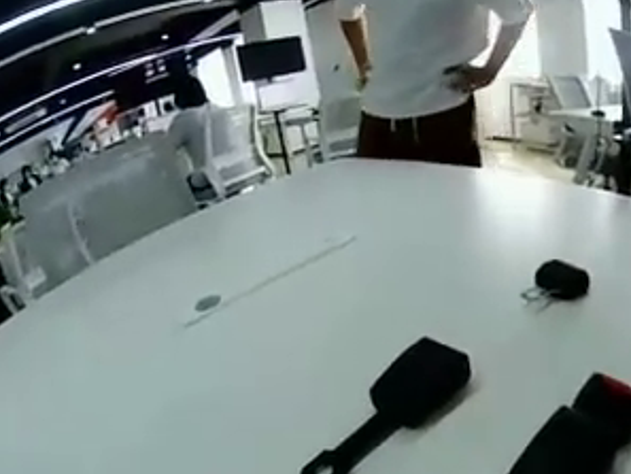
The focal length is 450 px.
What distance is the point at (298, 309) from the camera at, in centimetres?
52.8 centimetres

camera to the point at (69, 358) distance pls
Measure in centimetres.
58.4 centimetres

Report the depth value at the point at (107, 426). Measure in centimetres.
40.6 centimetres

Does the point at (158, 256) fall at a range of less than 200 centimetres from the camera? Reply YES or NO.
YES

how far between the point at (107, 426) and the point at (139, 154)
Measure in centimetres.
90.6 centimetres

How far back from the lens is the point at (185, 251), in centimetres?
86.1 centimetres

